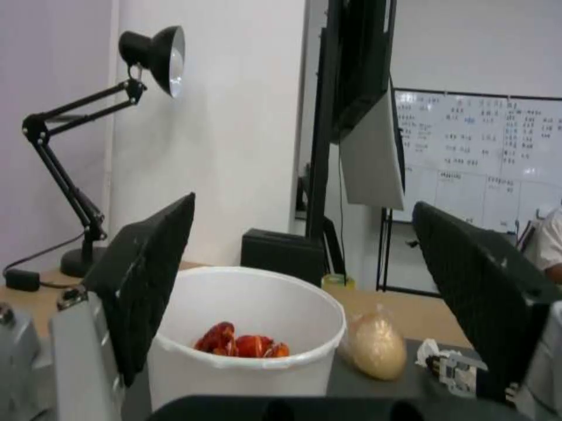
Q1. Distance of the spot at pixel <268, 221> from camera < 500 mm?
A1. no

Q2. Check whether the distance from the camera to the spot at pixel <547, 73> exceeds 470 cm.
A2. no

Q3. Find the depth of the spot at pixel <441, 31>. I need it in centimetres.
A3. 275.9

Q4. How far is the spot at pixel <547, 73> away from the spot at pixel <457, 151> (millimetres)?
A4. 996

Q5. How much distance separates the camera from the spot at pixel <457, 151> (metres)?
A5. 2.737

